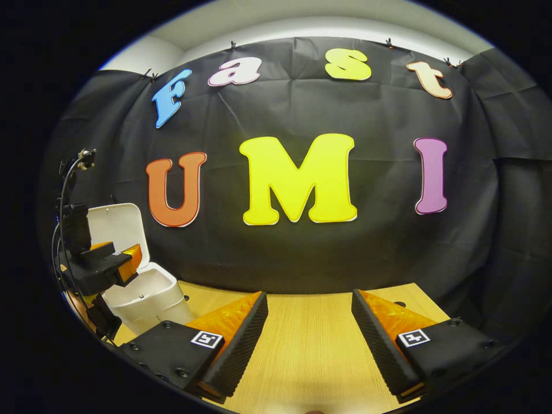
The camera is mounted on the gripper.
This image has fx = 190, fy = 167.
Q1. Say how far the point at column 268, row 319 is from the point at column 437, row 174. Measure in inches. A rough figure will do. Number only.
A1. 34

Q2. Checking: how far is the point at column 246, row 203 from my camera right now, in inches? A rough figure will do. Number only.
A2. 24

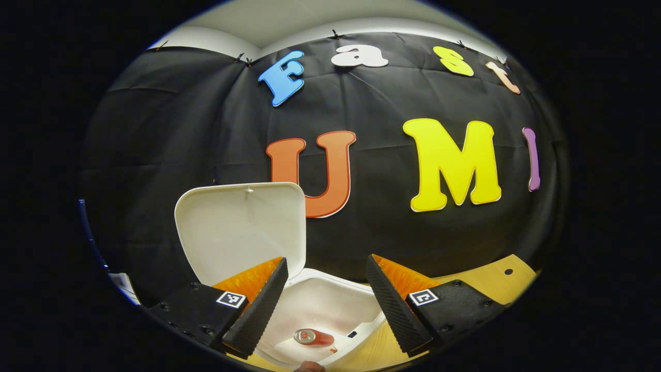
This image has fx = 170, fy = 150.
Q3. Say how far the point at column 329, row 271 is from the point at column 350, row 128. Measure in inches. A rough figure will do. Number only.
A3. 22

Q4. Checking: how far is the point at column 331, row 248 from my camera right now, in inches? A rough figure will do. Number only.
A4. 20

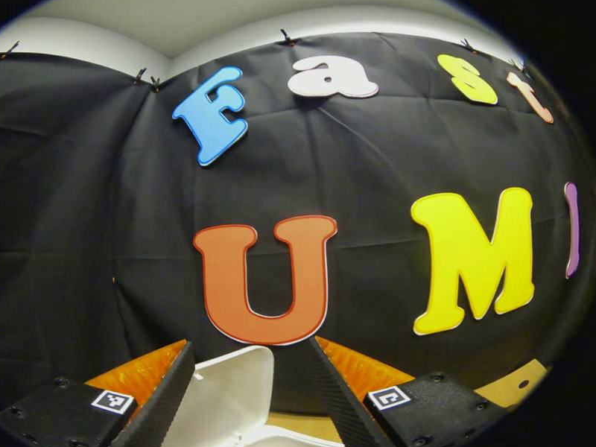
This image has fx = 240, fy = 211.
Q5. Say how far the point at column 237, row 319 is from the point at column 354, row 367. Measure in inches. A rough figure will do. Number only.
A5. 16

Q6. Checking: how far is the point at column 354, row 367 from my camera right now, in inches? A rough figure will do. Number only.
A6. 4

